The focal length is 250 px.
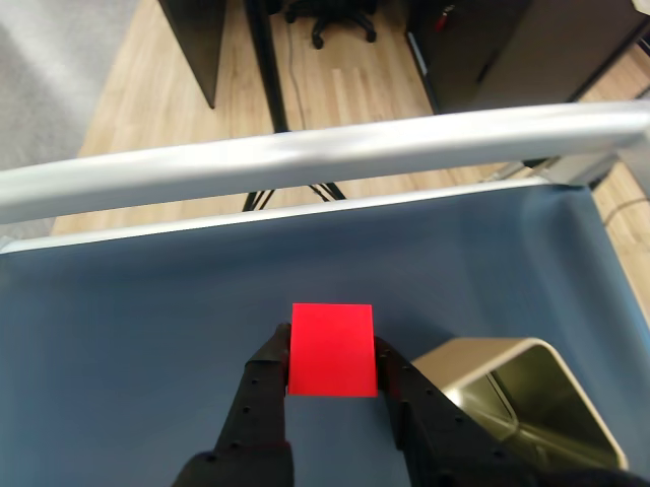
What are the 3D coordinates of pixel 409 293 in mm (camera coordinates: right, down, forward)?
(74, 41, 202)

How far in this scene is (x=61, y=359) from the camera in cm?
19.5

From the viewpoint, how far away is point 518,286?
0.202 m

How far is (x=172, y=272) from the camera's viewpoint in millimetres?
208

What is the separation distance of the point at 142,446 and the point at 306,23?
4.422 feet

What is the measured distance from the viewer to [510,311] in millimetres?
198

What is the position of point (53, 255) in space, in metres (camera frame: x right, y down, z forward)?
(-0.228, 0.010, 0.213)

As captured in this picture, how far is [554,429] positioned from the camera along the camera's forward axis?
14.7 centimetres

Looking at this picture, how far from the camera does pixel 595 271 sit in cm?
20.4

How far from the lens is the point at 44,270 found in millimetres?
210

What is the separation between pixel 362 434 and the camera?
0.597ft

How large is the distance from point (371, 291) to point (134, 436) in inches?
8.22

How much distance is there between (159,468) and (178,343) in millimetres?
87

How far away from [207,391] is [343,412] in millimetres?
104

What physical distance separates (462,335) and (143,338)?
251 millimetres

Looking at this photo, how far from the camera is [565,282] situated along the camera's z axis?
0.663 feet

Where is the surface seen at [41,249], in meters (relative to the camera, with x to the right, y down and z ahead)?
(-0.241, 0.005, 0.214)

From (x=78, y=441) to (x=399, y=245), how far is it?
291 mm
